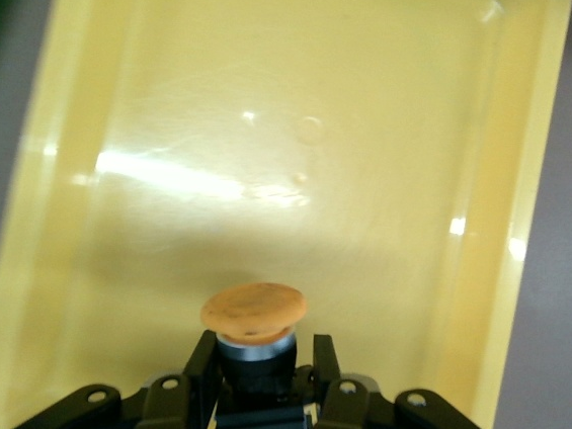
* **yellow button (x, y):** x=254, y=313
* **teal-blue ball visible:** no
